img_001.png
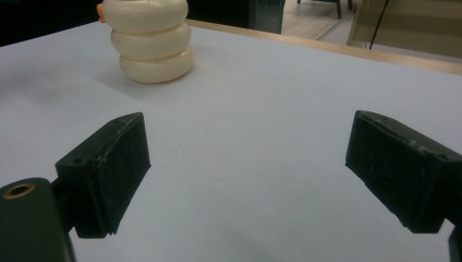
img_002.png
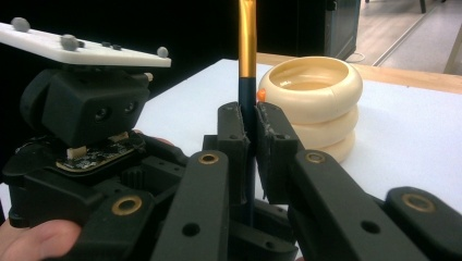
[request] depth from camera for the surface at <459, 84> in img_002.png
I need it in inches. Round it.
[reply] 15 inches
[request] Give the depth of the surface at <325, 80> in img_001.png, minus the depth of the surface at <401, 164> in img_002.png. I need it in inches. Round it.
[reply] 2 inches
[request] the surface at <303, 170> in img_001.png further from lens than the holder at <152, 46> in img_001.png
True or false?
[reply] false
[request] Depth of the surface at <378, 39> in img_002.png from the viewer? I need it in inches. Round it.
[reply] 89 inches
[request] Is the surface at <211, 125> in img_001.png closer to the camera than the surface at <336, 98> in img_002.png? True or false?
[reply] false
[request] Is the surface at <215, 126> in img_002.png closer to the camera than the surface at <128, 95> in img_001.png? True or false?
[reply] false
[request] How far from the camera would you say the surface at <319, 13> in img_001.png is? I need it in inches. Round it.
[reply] 126 inches
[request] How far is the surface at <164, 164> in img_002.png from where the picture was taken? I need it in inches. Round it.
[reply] 5 inches
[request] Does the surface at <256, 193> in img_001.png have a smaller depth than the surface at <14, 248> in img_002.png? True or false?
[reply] false
